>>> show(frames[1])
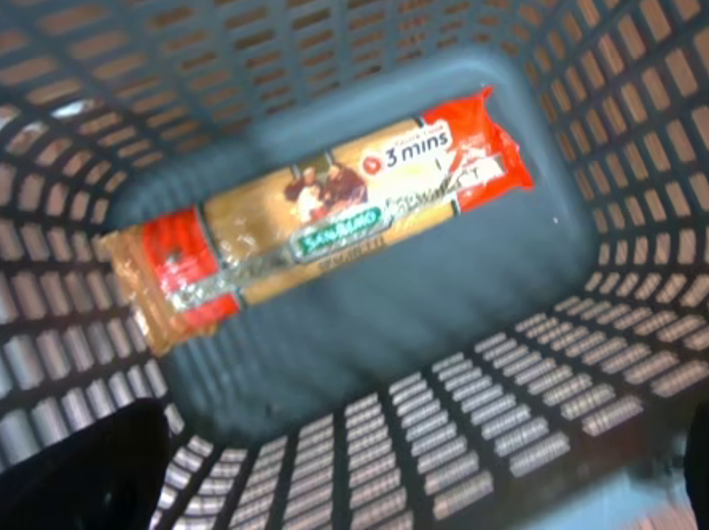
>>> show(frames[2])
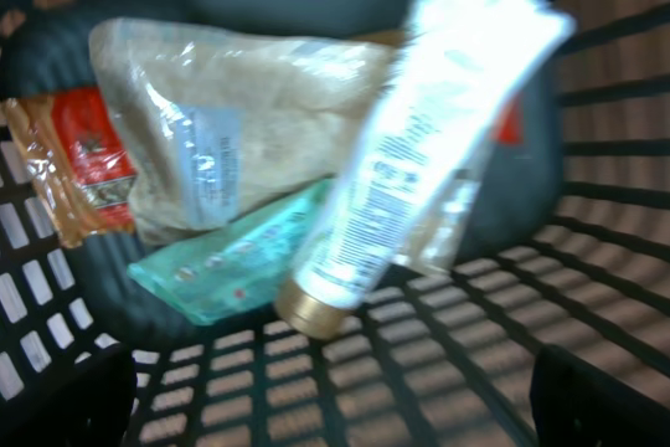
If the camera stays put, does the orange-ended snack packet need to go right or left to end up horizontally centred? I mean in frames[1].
Right.
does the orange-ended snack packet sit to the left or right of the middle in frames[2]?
Left.
